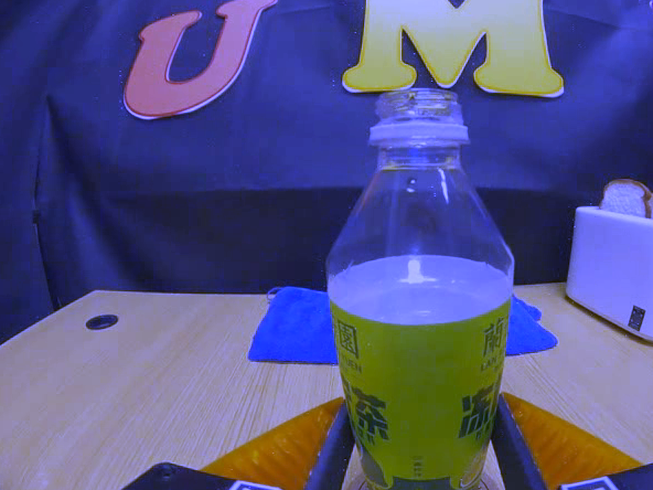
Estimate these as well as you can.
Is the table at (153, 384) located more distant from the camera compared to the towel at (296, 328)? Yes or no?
no
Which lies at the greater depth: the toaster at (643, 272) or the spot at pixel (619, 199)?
the spot at pixel (619, 199)
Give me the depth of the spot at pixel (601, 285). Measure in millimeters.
339 mm
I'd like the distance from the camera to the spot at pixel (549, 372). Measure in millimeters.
251 mm
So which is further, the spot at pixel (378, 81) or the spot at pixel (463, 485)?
the spot at pixel (378, 81)
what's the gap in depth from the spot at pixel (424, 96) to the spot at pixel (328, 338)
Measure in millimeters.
272 mm
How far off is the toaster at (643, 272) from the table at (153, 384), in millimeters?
522 mm
